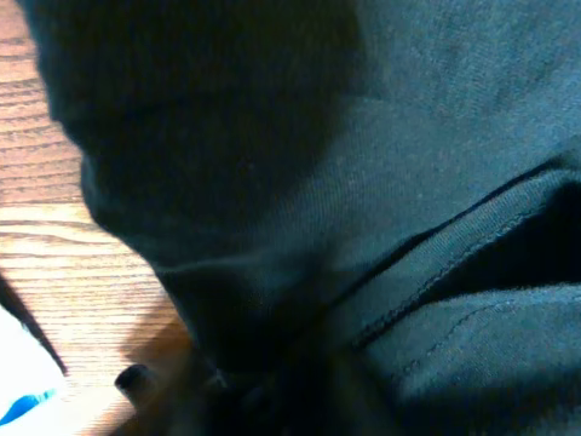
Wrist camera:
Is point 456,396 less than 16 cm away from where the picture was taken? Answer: Yes
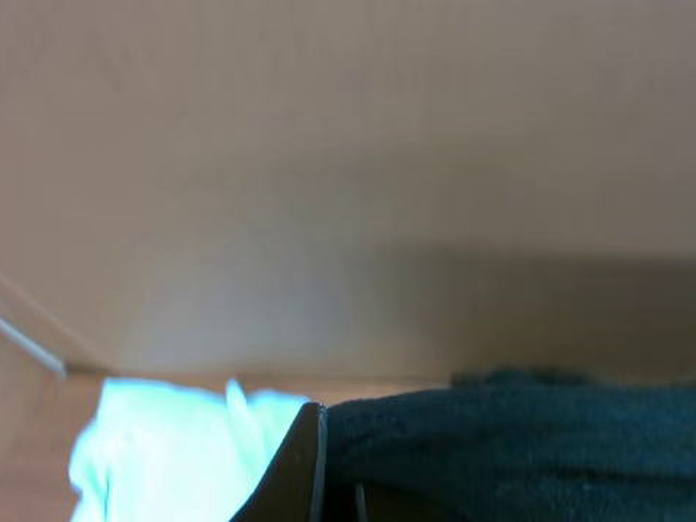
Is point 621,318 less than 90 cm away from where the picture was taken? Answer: Yes
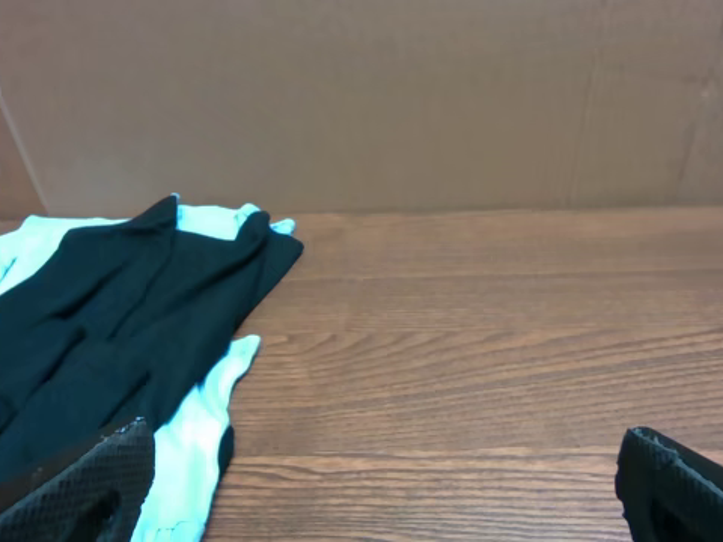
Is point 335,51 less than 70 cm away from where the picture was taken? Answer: Yes
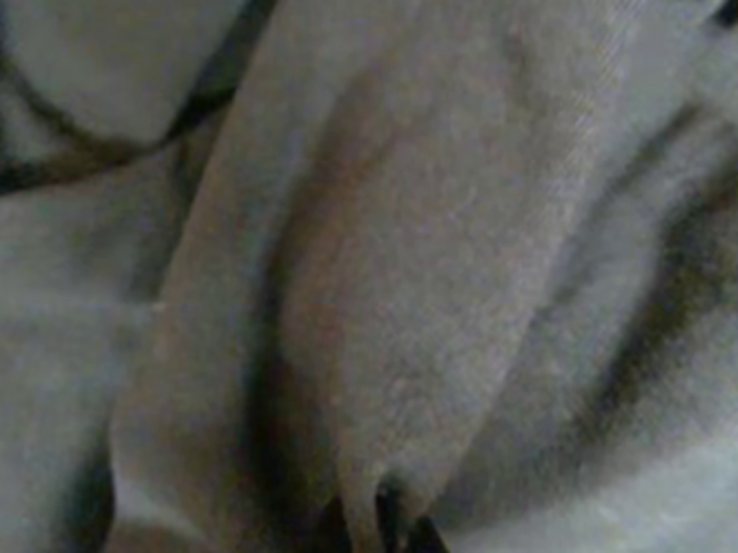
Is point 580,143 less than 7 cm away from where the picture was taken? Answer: No
